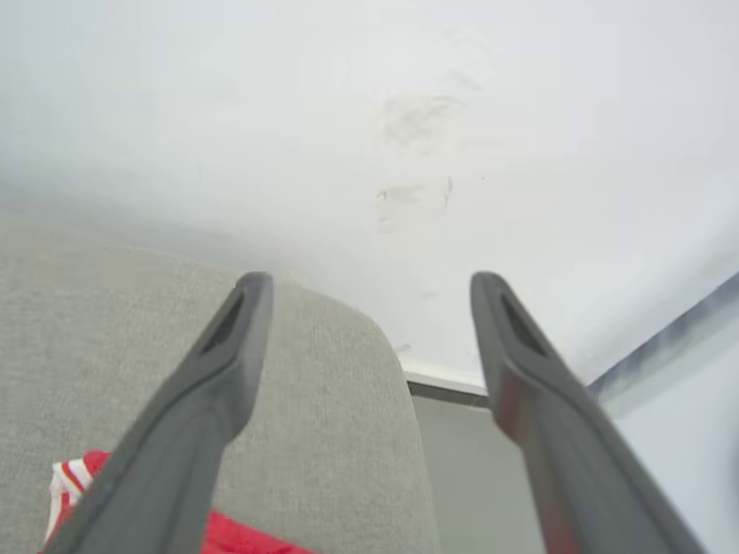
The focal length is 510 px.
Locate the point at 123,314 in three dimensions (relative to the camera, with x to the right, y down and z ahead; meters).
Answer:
(-0.162, 0.024, 0.332)

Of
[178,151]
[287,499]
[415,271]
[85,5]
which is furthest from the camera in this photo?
[415,271]

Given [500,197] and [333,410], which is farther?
[500,197]

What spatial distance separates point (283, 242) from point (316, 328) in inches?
8.01

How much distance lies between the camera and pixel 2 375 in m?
0.27

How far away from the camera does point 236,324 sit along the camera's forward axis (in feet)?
0.29

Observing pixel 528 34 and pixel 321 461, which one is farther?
pixel 528 34

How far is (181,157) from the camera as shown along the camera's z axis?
1.647 feet

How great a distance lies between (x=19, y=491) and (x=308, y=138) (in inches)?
14.61

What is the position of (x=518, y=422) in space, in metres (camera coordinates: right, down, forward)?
(0.024, 0.023, 0.083)

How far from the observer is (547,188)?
0.57 metres

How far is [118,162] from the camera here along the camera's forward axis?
499 millimetres

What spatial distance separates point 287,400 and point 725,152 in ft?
1.77

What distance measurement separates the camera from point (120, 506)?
0.199 ft

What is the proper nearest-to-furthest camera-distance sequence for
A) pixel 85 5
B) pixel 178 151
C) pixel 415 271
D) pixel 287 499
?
pixel 287 499
pixel 85 5
pixel 178 151
pixel 415 271

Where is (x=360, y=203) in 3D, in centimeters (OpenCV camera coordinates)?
(-1.1, -8.2, 56.0)

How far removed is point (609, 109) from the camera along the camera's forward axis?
50.4cm

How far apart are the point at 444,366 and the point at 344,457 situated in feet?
1.56

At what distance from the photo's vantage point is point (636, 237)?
0.63m

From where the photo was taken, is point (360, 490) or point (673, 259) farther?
point (673, 259)

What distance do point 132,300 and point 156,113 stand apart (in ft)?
0.71

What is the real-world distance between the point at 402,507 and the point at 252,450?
0.11 meters

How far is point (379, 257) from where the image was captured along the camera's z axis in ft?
2.03
